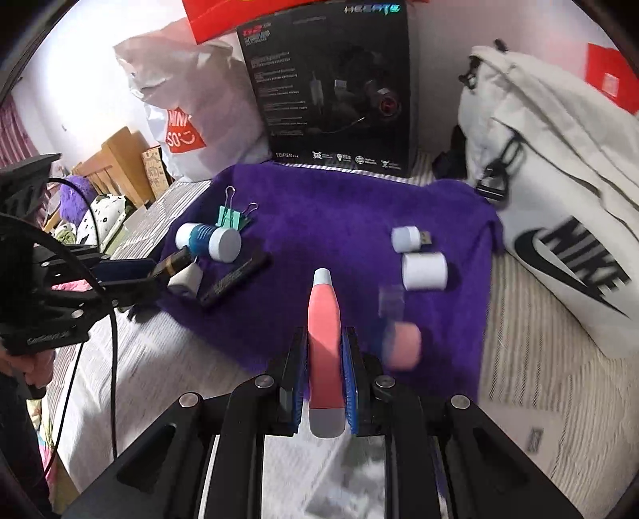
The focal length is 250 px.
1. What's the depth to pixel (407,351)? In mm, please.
151 millimetres
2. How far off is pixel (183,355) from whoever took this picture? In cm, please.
19.6 centimetres
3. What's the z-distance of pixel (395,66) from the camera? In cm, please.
18.0 centimetres
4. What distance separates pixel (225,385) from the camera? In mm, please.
176 millimetres
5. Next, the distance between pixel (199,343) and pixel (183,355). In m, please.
0.023 metres
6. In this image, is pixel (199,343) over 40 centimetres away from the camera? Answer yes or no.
no
